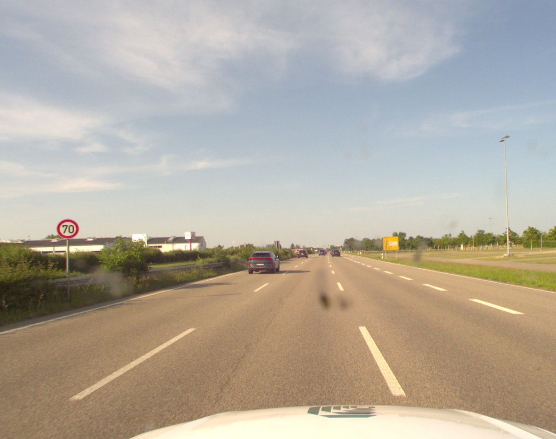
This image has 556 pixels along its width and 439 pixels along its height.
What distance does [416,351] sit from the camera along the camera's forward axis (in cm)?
590

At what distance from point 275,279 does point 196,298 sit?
916cm

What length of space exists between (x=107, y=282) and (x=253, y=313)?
799cm

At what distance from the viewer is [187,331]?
828cm

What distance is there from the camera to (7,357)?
667cm

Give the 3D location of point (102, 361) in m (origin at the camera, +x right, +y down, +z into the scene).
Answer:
(-2.42, 2.00, 6.12)

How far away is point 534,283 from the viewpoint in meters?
15.5

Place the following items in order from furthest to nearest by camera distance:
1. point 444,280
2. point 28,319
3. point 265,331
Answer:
point 444,280 → point 28,319 → point 265,331

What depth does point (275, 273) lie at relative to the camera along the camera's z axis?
98.1 ft

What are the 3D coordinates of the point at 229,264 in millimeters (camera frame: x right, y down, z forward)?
(-3799, 3805, 35495)

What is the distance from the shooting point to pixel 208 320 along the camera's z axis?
370 inches

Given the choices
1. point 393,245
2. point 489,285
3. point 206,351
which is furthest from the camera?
point 393,245

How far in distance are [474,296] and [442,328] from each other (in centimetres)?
618

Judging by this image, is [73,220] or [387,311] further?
[73,220]

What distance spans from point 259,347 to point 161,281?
14.1 metres

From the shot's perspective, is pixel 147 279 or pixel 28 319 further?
pixel 147 279

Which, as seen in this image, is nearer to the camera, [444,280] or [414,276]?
[444,280]

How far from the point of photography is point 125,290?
15.9 meters

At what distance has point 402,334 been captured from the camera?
23.5 feet

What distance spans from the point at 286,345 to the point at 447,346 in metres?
2.57

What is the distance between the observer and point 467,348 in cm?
582

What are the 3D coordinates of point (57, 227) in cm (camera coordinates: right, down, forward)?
(-642, 28, 1341)

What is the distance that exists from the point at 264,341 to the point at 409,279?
51.1ft
